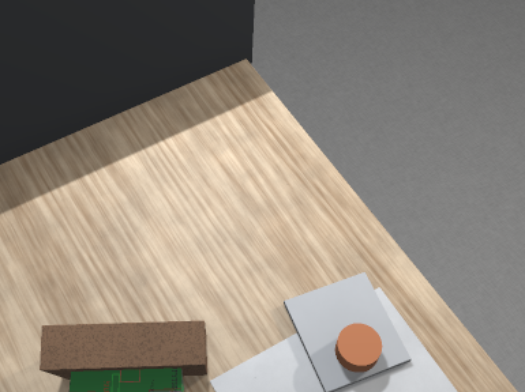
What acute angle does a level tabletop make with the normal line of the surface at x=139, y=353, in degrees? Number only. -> 74
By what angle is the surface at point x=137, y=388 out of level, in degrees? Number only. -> 0
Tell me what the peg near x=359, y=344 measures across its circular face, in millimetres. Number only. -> 54
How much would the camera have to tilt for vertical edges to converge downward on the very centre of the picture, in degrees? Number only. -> 33
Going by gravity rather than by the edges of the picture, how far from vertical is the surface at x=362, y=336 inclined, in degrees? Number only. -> 90
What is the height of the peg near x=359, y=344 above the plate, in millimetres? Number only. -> 23
